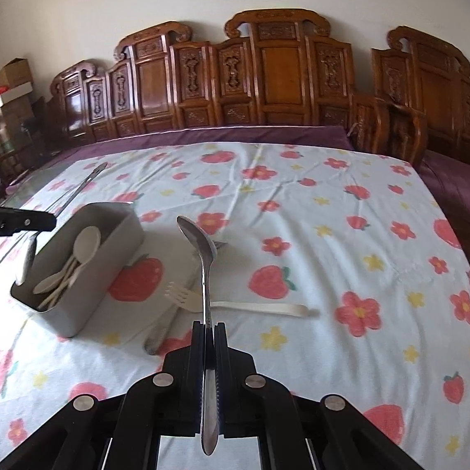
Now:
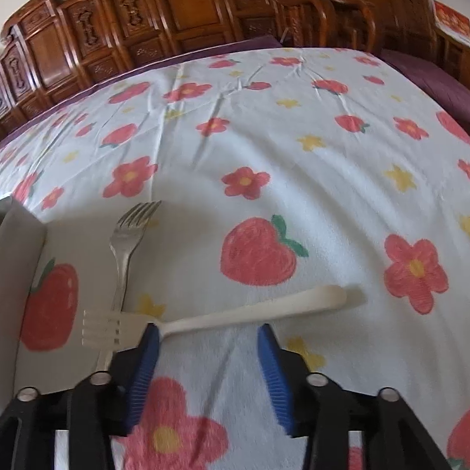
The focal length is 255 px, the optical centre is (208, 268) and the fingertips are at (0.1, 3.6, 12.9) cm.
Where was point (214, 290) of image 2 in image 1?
[241, 294]
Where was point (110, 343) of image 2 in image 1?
[178, 302]
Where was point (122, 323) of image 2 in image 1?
[188, 295]
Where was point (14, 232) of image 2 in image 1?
[127, 230]
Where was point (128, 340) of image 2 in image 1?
[190, 304]
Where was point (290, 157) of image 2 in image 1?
[307, 238]
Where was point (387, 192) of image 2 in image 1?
[358, 269]
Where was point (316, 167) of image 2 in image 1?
[320, 246]
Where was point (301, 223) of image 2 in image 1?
[298, 274]
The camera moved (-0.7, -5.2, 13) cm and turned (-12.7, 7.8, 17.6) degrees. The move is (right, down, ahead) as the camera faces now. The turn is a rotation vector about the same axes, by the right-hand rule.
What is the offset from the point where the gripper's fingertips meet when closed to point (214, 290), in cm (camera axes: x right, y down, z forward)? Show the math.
Match in image 1: (241, 294)
Lens distortion: small
With the camera's turn undone = (241, 294) rotated by (12.7, -7.8, -17.6) degrees = (204, 232)
Disparity in y = 232 − 290 = -58 px
Pixels from centre = 232 − 268 = -36 px
Depth = (focal length × move down − pixels from centre × move ahead) ÷ disparity = (255 × (-5.2) − (-36) × 13) ÷ (-58) = (-1326 − (-468)) ÷ (-58) = -858 ÷ (-58) = 14.8 cm
Right of the camera = (x − centre x) × depth ÷ focal length = (214 − 208) × 14.8 ÷ 255 = 0.3 cm
Down from the camera = (y − centre y) × depth ÷ focal length = (290 − 268) × 14.8 ÷ 255 = 1.3 cm
Offset = (right, down, depth) − fingertips = (0.3, 1.3, 14.8) − (0.1, 3.6, 12.9) = (0.2, -2.3, 1.9) cm
Between the fingers? no
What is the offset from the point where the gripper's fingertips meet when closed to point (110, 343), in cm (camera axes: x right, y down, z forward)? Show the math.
Match in image 1: (178, 302)
Lens distortion: large, but it has little effect on this depth
With the camera's turn undone = (178, 302) rotated by (12.7, -7.8, -17.6) degrees = (146, 259)
Disparity in y = 259 − 343 = -84 px
Pixels from centre = 259 − 268 = -9 px
Depth = (focal length × move down − pixels from centre × move ahead) ÷ disparity = (255 × (-5.2) − (-9) × 13) ÷ (-84) = (-1326 − (-117)) ÷ (-84) = -1209 ÷ (-84) = 14.4 cm
Right of the camera ≈ -6.1 cm
Down from the camera ≈ 4.7 cm
Offset = (right, down, depth) − fingertips = (-6.1, 4.7, 14.4) − (0.1, 3.6, 12.9) = (-6.2, 1.1, 1.5) cm
Between the fingers? no
